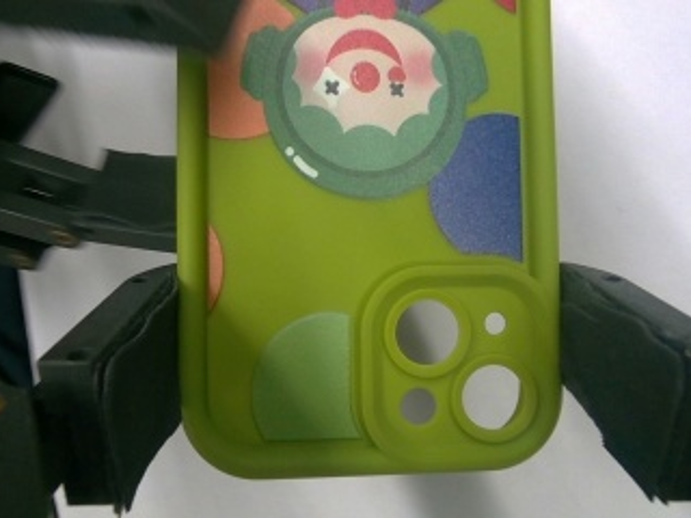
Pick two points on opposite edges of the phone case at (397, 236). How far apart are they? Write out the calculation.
Physical span: about 6.5 cm
Edge pixels: (180, 239), (556, 235)
Apparent span = sqrt((556 - 180)^2 + (239 - 235)^2) = 376 px
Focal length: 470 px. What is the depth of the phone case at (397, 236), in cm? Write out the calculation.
Depth = focal length * physical span / apparent span = 470 * 6.5 / 376 = 8.1 cm
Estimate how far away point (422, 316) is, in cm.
16.6
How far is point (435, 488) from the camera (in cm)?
15.0
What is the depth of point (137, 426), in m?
0.066
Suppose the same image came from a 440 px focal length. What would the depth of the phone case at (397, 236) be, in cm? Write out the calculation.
Depth = focal length * physical span / apparent span = 440 * 6.5 / 376 = 7.6 cm
